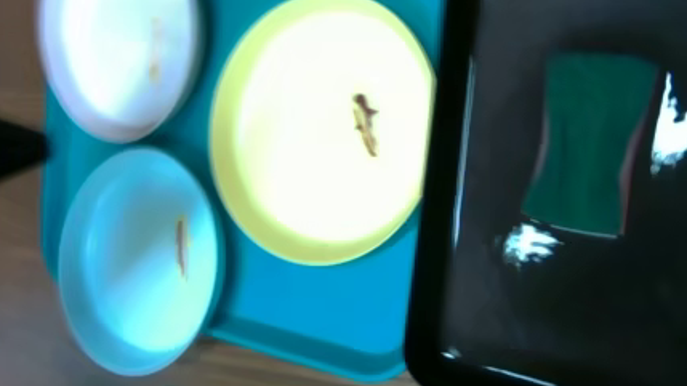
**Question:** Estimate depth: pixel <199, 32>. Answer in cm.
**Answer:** 42.1 cm

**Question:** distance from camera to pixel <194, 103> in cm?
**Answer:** 44.9 cm

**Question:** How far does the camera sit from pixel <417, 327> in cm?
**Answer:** 31.6 cm

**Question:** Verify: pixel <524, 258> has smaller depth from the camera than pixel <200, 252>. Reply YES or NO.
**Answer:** YES

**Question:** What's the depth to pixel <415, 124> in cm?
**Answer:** 34.1 cm

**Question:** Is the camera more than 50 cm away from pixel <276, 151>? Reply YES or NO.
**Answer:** NO

